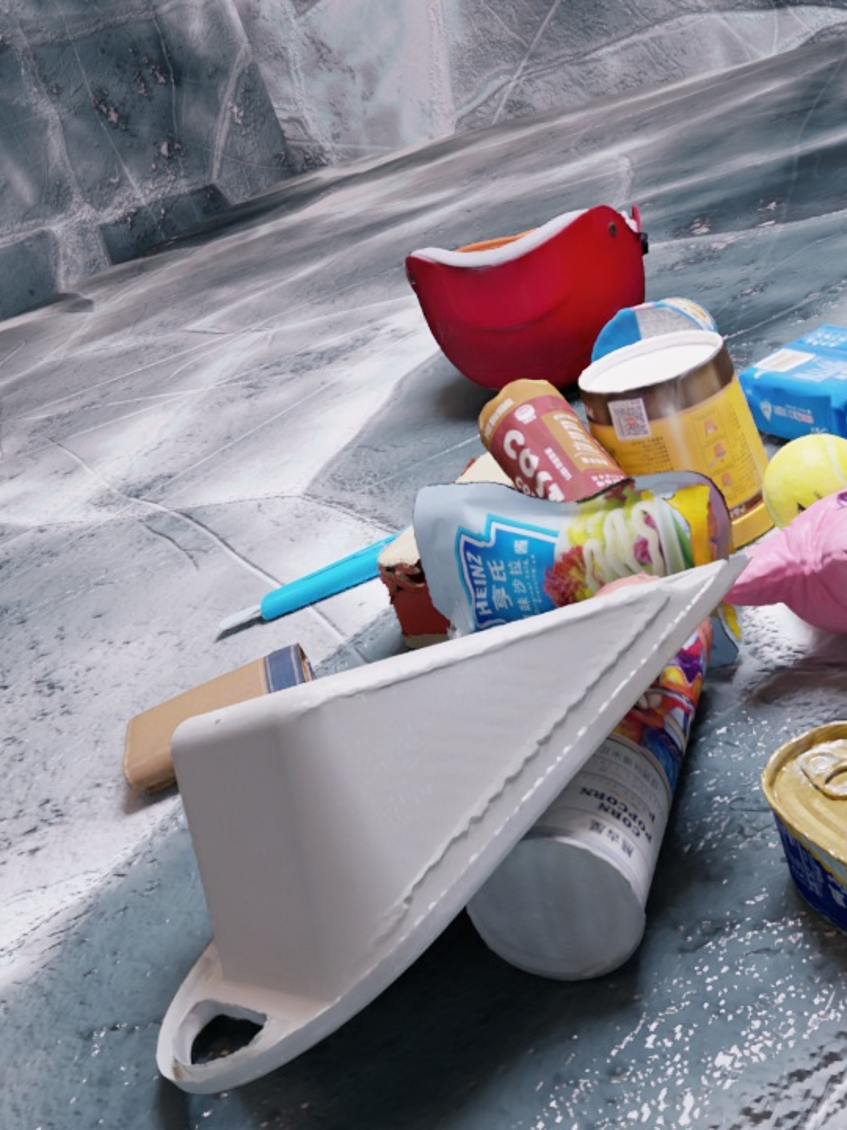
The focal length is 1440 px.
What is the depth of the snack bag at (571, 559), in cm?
78.2
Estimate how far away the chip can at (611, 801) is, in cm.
64.5
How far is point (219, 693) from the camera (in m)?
0.831
